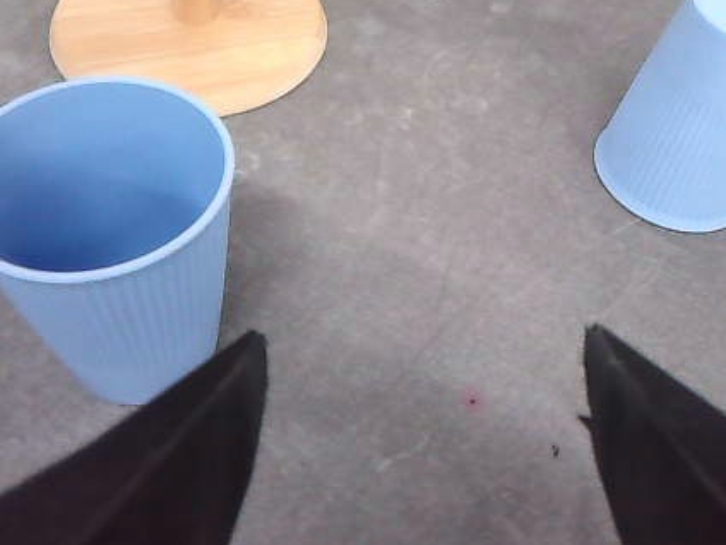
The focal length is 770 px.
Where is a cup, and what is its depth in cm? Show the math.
Pixel: (86, 192)
Opposite edges: (16, 99), (218, 328)
Span in the image = sqrt((218 - 16)^2 + (328 - 99)^2) = 305 px
Real span: about 10.9 cm
Distance = focal length * real span / span in the image = 770 * 10.9 / 305 = 27.5 cm
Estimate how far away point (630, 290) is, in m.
0.36
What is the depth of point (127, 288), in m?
0.23
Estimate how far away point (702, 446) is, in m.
0.09
